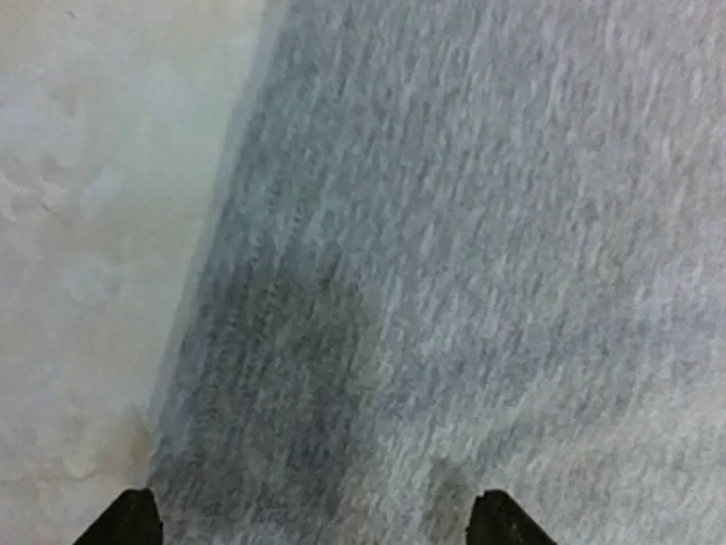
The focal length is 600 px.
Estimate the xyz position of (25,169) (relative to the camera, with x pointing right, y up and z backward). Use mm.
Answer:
(-87, 25, -137)

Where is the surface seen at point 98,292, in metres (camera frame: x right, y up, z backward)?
(-0.063, -0.006, -0.136)

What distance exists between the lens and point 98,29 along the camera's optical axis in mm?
137

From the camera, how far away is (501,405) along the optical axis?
0.133 m

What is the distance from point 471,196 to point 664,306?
0.054 meters

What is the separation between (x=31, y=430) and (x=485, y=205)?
0.126 m

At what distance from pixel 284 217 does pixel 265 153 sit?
1.6 centimetres

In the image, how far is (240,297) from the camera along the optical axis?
0.443ft

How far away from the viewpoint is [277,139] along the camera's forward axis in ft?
0.443

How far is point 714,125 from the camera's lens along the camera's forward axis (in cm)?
13.2

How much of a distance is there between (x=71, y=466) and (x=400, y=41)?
133mm

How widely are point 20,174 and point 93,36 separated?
0.041 m

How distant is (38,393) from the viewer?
0.448 feet

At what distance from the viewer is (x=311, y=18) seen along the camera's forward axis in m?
0.135

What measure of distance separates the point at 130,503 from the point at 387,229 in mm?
79

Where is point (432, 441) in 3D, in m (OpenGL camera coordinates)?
(0.016, -0.038, -0.133)

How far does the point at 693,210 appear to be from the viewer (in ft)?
0.432

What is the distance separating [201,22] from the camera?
0.446 ft
